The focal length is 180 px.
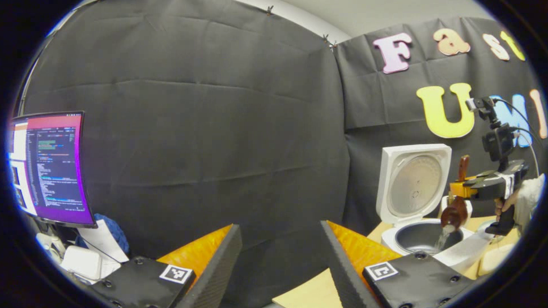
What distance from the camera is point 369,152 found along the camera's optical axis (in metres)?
1.034

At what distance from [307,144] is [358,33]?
3124 millimetres

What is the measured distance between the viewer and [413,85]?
75.9cm

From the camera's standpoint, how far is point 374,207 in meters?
0.966

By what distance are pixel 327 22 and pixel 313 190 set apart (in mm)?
3120

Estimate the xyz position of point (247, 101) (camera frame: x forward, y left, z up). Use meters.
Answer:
(0.755, 0.115, 0.259)

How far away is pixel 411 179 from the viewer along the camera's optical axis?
417mm

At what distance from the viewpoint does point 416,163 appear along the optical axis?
0.399 metres

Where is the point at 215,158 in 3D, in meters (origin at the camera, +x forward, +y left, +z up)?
(0.669, 0.224, -0.022)

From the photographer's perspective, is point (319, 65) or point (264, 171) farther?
point (319, 65)

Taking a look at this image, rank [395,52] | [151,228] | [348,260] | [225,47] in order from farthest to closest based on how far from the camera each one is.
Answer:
[395,52] > [225,47] > [151,228] > [348,260]

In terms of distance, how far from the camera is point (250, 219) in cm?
75.4

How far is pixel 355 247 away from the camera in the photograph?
0.097 meters

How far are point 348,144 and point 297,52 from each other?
0.780m

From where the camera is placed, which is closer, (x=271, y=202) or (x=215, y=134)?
(x=215, y=134)

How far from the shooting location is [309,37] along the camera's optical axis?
107.3 centimetres

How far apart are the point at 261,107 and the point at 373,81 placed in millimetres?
825

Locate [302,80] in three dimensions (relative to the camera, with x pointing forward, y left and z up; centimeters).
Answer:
(97.7, -16.7, 49.0)

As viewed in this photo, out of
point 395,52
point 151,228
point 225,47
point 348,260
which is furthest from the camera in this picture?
point 395,52

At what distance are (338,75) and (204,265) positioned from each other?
1480 millimetres

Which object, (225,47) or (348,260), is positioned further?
(225,47)

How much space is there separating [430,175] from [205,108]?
0.830 meters

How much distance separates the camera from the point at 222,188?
26.87 inches
